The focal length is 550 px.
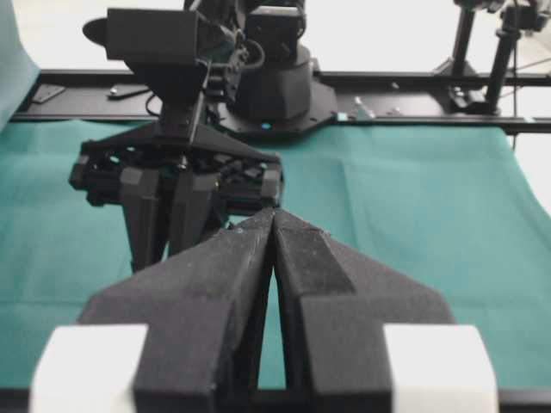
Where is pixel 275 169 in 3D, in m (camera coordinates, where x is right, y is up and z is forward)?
(0.006, 0.020, 0.324)

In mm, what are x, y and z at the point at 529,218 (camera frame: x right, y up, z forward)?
(274, -16, 567)

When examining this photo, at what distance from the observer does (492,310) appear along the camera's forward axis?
1.559ft

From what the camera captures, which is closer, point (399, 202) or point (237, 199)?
point (237, 199)

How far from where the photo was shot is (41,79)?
76.3 cm

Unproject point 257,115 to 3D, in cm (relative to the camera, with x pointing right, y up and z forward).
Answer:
(-1.0, 10.8, 67.8)

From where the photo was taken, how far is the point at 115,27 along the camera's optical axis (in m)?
0.27

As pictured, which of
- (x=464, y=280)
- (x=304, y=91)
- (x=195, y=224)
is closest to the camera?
(x=195, y=224)

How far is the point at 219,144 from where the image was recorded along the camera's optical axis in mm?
321

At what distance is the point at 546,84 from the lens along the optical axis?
2.737 feet

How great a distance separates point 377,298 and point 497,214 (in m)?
0.56

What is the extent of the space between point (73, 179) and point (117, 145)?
32mm

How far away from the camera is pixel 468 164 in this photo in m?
0.63

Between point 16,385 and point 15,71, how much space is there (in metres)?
0.43

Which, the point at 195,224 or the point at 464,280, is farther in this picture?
the point at 464,280

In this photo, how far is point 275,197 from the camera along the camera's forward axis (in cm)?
31.5

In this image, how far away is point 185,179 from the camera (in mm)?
303

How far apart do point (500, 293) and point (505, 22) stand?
40.5 cm

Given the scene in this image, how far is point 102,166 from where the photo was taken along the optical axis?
328 mm

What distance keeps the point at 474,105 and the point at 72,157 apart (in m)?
0.52

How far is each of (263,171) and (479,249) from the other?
29.5 centimetres

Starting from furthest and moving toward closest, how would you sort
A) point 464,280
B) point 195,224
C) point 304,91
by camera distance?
point 304,91 → point 464,280 → point 195,224
